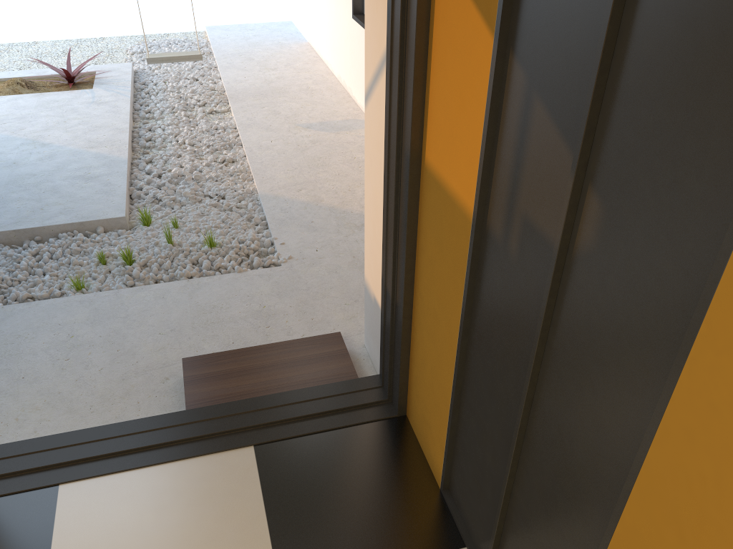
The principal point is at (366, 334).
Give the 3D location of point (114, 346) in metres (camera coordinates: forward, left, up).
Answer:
(2.95, 1.18, -0.06)

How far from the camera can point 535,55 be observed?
1.16 m

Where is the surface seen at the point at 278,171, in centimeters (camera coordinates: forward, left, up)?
(447, 62, 115)

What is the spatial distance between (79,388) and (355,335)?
4.07 ft

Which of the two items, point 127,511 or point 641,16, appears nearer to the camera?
point 641,16

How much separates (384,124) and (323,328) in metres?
1.21

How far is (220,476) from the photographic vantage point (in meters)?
2.19

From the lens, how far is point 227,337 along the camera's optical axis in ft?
9.84

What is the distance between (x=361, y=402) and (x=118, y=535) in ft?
3.17

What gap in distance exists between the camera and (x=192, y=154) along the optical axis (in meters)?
4.79

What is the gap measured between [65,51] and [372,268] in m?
6.33

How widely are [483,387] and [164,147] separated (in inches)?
161

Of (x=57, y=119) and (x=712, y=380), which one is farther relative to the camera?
(x=57, y=119)

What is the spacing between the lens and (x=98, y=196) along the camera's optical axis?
402 centimetres

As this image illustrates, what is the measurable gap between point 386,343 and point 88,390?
4.39 feet

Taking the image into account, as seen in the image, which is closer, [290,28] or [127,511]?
[127,511]

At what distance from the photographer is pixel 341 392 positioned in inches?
98.8

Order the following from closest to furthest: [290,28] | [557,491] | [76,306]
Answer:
[557,491] → [76,306] → [290,28]

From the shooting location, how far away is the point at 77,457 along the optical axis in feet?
7.32

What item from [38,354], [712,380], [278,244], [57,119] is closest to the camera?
[712,380]

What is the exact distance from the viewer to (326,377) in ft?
8.64

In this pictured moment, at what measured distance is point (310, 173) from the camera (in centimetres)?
444

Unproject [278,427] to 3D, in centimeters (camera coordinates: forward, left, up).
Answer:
(236, 33, -35)
